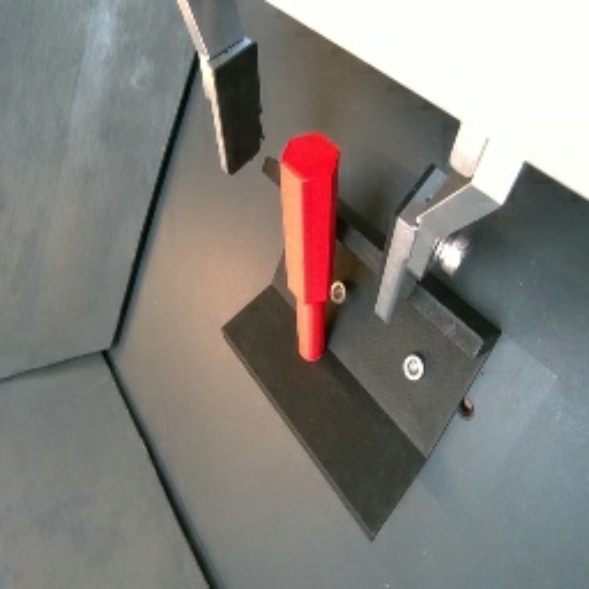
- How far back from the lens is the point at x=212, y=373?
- 28 centimetres
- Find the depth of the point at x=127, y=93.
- 29 centimetres
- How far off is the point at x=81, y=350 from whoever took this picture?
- 36 centimetres
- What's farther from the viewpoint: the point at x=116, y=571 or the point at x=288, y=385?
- The point at x=116, y=571
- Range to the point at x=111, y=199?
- 32 centimetres
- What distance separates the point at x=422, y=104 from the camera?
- 19 centimetres
